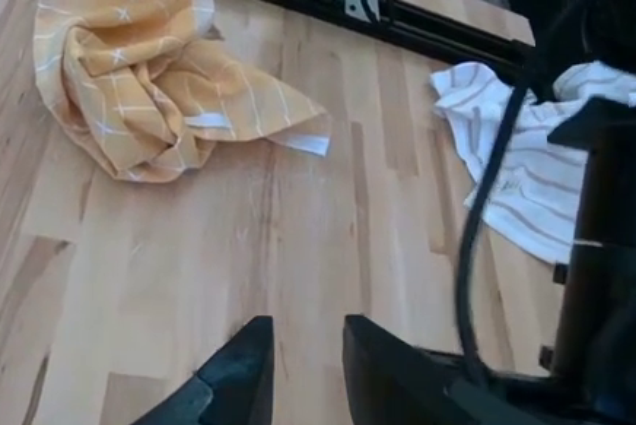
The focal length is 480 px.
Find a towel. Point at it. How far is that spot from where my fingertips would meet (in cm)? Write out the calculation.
Where the fingertips would meet: pixel (310, 345), depth ≈ 10.9 cm
Towel: pixel (148, 94), depth ≈ 38.1 cm
Ahead = object depth - fingertip depth = 38.1 - 10.9 = 27.2 cm
Right of the fingertips ≈ -10.5 cm
Down from the fingertips ≈ -15.5 cm
Straight-line distance = sqrt(ahead^2 + right^2 + down^2) = sqrt(27.2^2 + (-10.5)^2 + (-15.5)^2) = 33.0 cm
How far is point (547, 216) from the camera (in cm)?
58.0
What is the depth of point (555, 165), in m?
0.587
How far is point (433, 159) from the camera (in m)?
0.576
